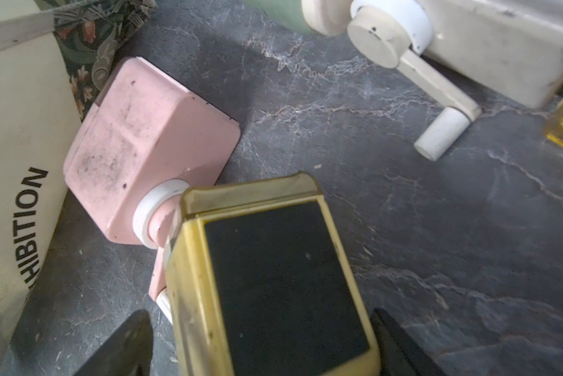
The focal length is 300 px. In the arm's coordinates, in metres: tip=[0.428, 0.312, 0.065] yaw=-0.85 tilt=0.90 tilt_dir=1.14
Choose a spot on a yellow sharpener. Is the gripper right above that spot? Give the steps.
Yellow sharpener: at (284, 275)
Spot straight below the gripper: (263, 336)
Error right in the image ~ 0.014 m
Error up in the image ~ 0.018 m
Image right, in the arm's axes = (cos(yaw), sin(yaw)) = (cos(-0.85), sin(-0.85)) = (0.660, -0.751)
Image up, in the arm's axes = (-sin(yaw), cos(yaw)) = (0.751, 0.660)
Move = error right * image right + error up * image up = 0.014 * (0.660, -0.751) + 0.018 * (0.751, 0.660) = (0.023, 0.001) m
Target = tip + move = (0.428, 0.312) + (0.023, 0.001) = (0.451, 0.313) m
Length of the move = sqrt(0.023**2 + 0.001**2) = 0.023 m
Lined up (within 0.02 m)? 0.023 >= 0.02, so no
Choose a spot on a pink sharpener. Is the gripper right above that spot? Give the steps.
Pink sharpener: at (142, 150)
Spot straight below the gripper: (263, 336)
Error right in the image ~ -0.059 m
Error up in the image ~ 0.068 m
Image right, in the arm's axes = (cos(yaw), sin(yaw)) = (cos(-0.85), sin(-0.85)) = (0.660, -0.751)
Image up, in the arm's axes = (-sin(yaw), cos(yaw)) = (0.751, 0.660)
Move = error right * image right + error up * image up = -0.059 * (0.660, -0.751) + 0.068 * (0.751, 0.660) = (0.012, 0.089) m
Target = tip + move = (0.428, 0.312) + (0.012, 0.089) = (0.440, 0.401) m
Length of the move = sqrt(0.012**2 + 0.089**2) = 0.090 m
Lined up (within 0.02 m)? 0.090 >= 0.02, so no
